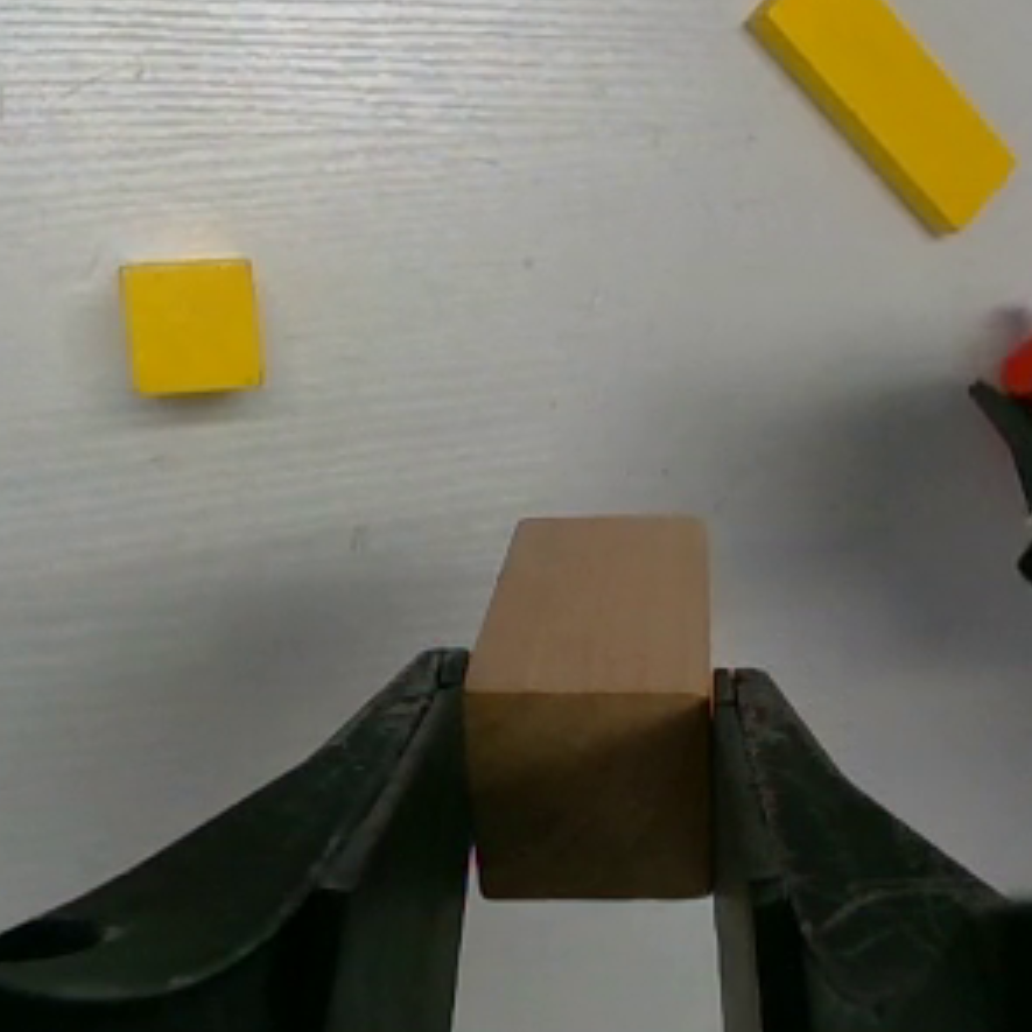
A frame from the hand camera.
**Question:** To move the view from the yellow cube at x=194, y=327 over to the plain brown block at x=589, y=704, should the frame pan right or left?
**Answer:** right

**Question:** If the yellow cube at x=194, y=327 were picked up and set down right beside the plain brown block at x=589, y=704, would it have moved mostly toward the camera or away from the camera?
**Answer:** toward the camera

**Question:** If the yellow cube at x=194, y=327 is going to bump into the plain brown block at x=589, y=704 by moving sideways, it has to move which way in the picture, left or right?
**Answer:** right

